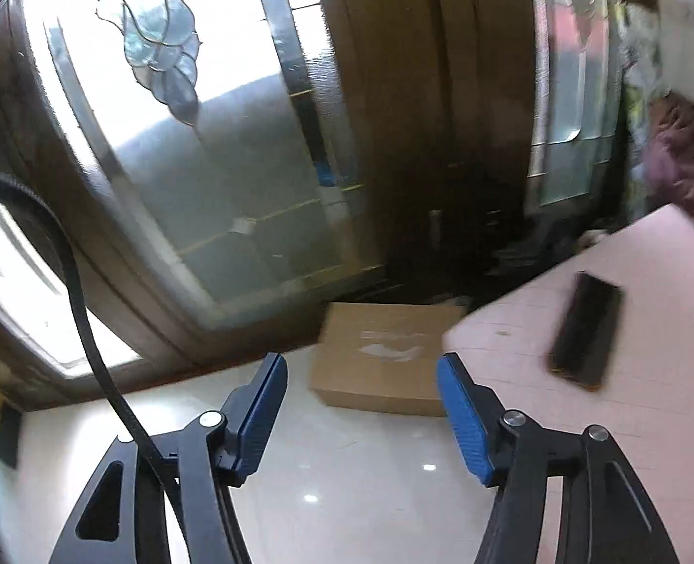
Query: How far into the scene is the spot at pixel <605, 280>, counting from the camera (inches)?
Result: 11.9 in
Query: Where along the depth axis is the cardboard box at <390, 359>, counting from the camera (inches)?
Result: 23.7 in
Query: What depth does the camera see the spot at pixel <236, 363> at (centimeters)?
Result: 86.1 cm
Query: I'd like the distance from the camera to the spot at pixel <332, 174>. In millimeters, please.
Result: 582 mm
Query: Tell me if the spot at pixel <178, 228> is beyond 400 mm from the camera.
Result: yes
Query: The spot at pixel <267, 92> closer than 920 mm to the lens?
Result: yes
